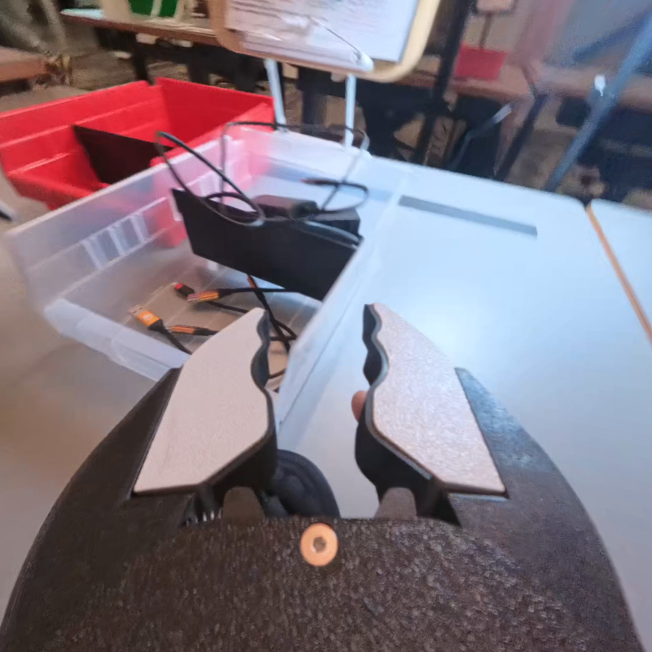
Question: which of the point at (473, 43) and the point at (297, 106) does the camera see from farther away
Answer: the point at (297, 106)

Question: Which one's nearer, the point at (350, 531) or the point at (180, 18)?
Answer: the point at (350, 531)

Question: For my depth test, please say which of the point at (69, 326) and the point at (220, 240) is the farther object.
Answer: the point at (220, 240)

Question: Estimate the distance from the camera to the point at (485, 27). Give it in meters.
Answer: 2.01m

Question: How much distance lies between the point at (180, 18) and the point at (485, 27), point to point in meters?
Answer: 1.88m

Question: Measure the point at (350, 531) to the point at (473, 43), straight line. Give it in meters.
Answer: 3.00m

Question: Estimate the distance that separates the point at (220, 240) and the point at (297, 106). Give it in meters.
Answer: 3.60m

